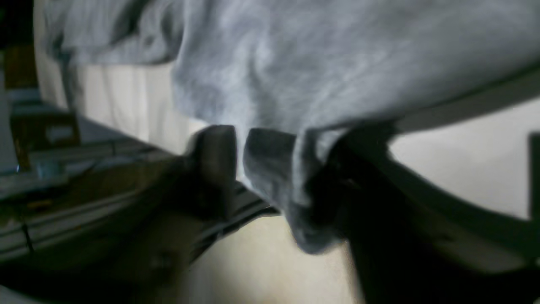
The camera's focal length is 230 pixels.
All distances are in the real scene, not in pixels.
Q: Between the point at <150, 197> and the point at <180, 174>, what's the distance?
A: 1.4 centimetres
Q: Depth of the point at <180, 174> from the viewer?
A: 8.1 centimetres
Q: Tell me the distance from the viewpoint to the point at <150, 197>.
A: 6.9 centimetres
